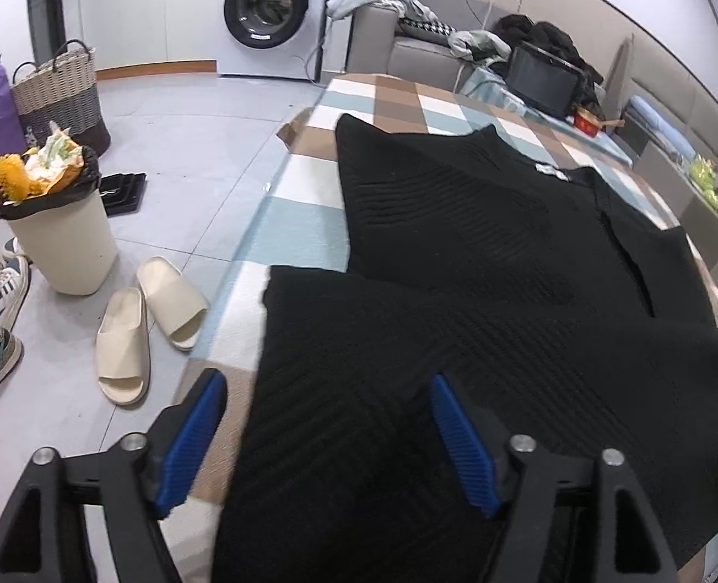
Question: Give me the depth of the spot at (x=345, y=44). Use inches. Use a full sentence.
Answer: From the lens, the spot at (x=345, y=44) is about 71 inches away.

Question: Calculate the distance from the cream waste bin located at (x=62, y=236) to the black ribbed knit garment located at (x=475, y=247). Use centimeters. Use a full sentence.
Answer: A string stretched from the cream waste bin located at (x=62, y=236) to the black ribbed knit garment located at (x=475, y=247) would measure 87 centimeters.

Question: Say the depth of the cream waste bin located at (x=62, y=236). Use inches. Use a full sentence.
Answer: The depth of the cream waste bin located at (x=62, y=236) is 23 inches.

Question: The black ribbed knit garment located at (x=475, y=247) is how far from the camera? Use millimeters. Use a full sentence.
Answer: The estimated depth of the black ribbed knit garment located at (x=475, y=247) from the camera is 226 millimeters.

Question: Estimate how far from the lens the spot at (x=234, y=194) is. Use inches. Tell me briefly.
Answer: The spot at (x=234, y=194) sits 45 inches from the camera.

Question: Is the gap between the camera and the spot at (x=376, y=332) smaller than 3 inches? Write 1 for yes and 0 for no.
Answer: 0

